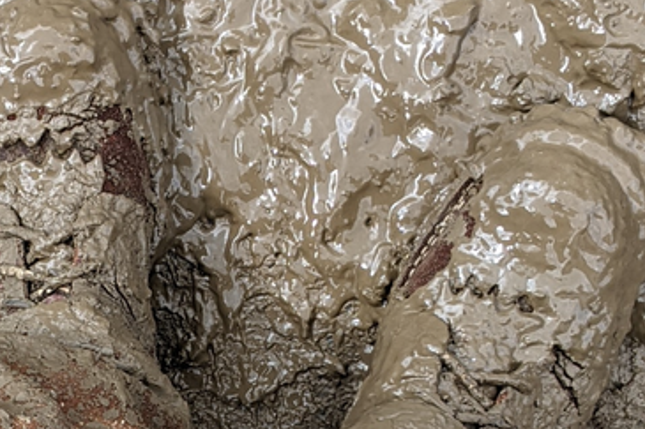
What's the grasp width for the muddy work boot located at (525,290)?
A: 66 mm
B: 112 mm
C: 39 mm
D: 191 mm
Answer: B
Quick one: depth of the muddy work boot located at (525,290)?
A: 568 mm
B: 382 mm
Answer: A
